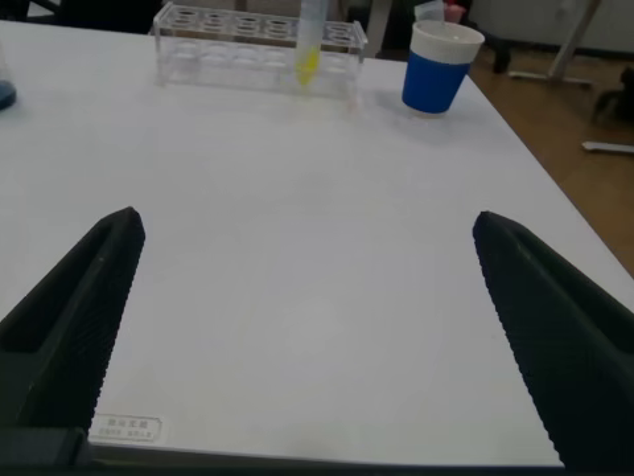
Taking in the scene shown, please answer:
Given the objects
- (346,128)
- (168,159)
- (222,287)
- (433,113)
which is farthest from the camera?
(433,113)

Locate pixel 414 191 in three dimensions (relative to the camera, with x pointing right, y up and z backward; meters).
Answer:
(0.088, 0.043, -0.406)

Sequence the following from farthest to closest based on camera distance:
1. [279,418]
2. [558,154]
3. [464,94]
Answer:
[558,154] > [464,94] > [279,418]

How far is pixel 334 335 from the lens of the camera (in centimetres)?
27.2

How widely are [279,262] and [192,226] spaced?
7.5 cm

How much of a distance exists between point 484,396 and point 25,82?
0.54 meters

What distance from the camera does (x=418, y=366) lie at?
265 mm

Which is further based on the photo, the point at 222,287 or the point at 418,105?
the point at 418,105

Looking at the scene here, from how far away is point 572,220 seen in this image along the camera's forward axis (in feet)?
1.34

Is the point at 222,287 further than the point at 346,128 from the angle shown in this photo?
No

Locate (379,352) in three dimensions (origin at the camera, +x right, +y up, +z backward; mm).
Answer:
(38, -70, -268)

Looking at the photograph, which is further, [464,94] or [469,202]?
[464,94]

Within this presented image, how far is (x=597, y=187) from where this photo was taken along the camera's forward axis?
1.97 metres

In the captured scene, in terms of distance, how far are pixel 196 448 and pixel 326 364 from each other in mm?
87

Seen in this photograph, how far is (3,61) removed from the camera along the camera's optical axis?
392mm

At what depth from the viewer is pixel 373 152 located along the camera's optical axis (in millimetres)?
447

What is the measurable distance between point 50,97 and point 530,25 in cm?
369.7

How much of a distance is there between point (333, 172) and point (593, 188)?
1943 millimetres

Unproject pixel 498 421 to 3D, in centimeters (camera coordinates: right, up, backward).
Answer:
(10.1, -10.2, -24.7)

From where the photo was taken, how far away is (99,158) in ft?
1.22

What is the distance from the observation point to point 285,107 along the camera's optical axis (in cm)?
49.5

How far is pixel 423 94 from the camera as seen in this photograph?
509 mm

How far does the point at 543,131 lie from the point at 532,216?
2.20 metres
